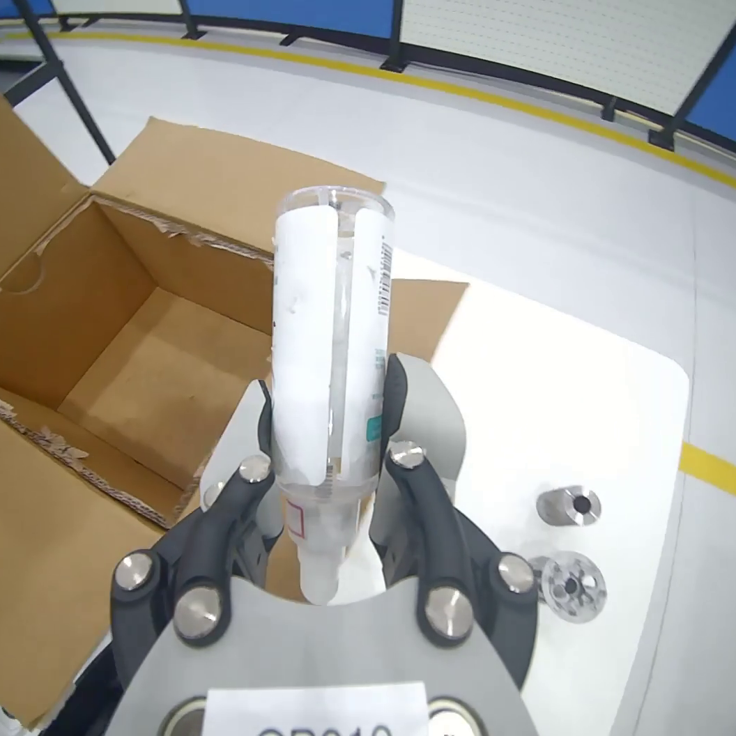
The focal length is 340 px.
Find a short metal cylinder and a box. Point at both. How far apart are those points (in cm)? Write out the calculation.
Short metal cylinder: pixel (569, 504), depth ~ 30.8 cm
Box: pixel (43, 307), depth ~ 37.1 cm
Gap in the image plane ~ 58.6 cm
Depth gap = 37.1 - 30.8 = 6.3 cm
Total distance = sqrt(gap in the image plane**2 + depth gap**2) = sqrt(58.6**2 + 6.3**2) = 58.9 cm
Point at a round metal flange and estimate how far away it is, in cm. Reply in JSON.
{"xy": [572, 584], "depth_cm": 28.5}
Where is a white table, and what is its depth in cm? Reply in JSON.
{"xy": [565, 363], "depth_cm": 42.1}
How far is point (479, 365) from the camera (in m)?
0.425
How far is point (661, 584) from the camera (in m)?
0.760
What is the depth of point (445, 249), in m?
1.303
